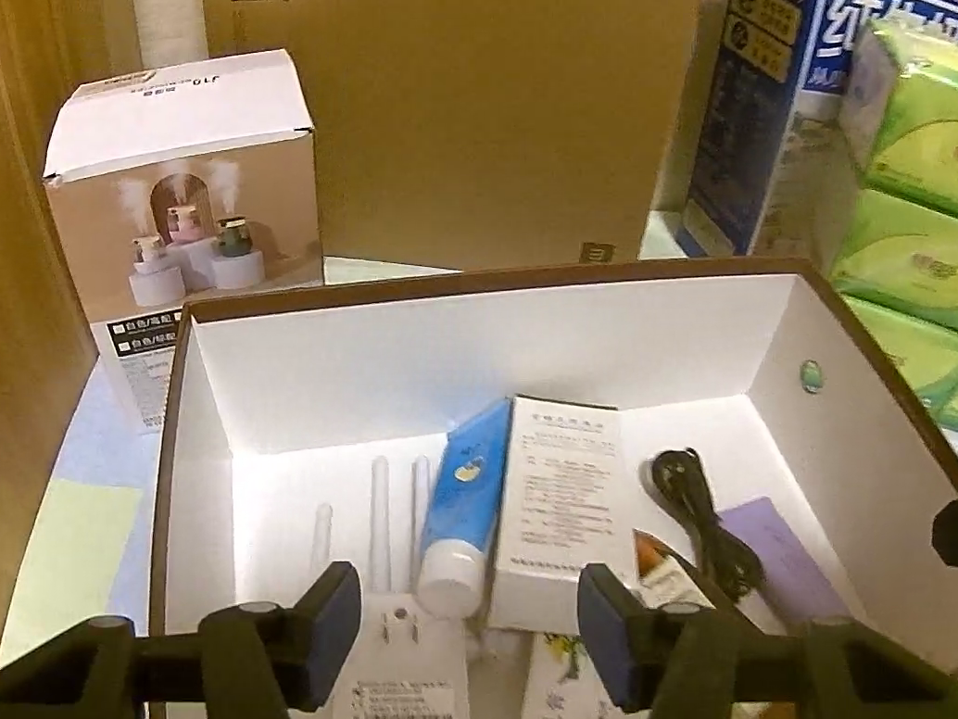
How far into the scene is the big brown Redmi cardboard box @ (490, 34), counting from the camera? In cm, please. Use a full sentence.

The z-distance from the camera to the big brown Redmi cardboard box @ (490, 34) is 37.5 cm.

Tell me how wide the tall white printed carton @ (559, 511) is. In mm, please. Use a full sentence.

The tall white printed carton @ (559, 511) measures 59 mm across.

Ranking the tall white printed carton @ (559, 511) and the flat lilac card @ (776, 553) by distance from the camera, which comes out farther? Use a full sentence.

Depth comparison of the tall white printed carton @ (559, 511) and the flat lilac card @ (776, 553): the farther is the flat lilac card.

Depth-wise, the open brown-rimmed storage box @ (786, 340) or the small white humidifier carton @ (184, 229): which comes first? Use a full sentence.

Between the open brown-rimmed storage box @ (786, 340) and the small white humidifier carton @ (184, 229), the one closer to the camera is the small white humidifier carton.

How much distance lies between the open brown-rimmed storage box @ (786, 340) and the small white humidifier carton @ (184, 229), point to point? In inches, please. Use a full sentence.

Measured point to point, the open brown-rimmed storage box @ (786, 340) and the small white humidifier carton @ (184, 229) are 13.5 in apart.

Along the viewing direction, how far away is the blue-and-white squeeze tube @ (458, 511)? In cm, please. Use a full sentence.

From where the picture was taken, the blue-and-white squeeze tube @ (458, 511) is about 31.9 cm away.

